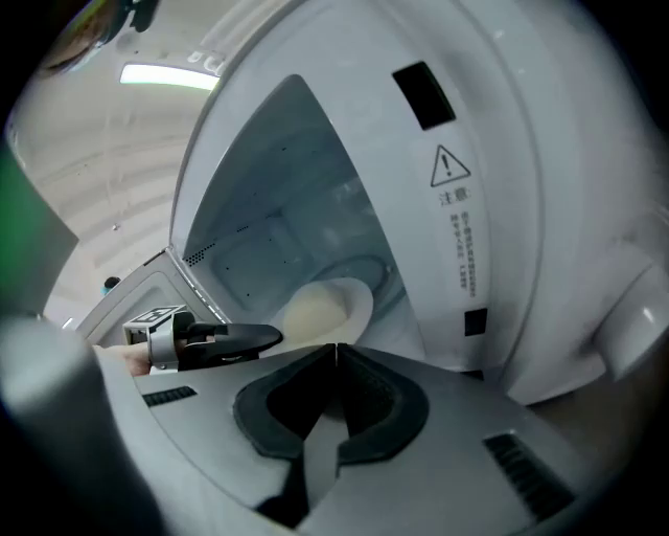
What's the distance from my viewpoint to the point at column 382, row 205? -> 5.5cm.
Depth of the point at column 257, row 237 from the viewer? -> 31.7cm.
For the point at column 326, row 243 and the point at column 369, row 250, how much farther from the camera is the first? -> 10.8cm.
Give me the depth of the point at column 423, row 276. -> 6.3cm.
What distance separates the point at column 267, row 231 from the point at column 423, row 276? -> 35.0cm.
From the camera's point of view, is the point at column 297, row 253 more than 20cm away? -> Yes.
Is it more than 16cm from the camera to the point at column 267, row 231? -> Yes.
